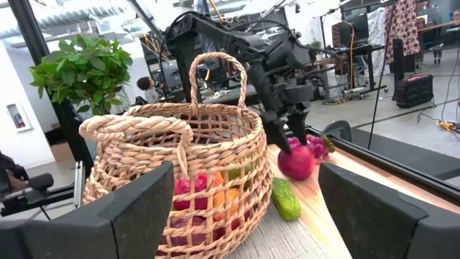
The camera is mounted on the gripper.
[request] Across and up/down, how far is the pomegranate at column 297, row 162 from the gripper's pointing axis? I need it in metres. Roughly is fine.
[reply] Move 0.14 m to the right and 0.18 m down.
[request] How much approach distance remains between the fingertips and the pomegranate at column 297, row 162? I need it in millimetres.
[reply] Still 348 mm.
